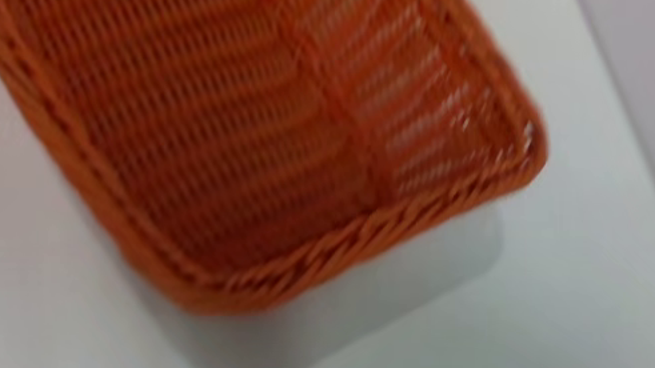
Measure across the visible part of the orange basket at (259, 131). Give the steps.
Real size ≈ 21.8 cm
Edge pixels: (44, 144), (546, 144)
Size in the image = 546 - 44 = 502 px
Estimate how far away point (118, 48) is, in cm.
39.2
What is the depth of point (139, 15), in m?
0.404
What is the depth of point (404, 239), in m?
0.324
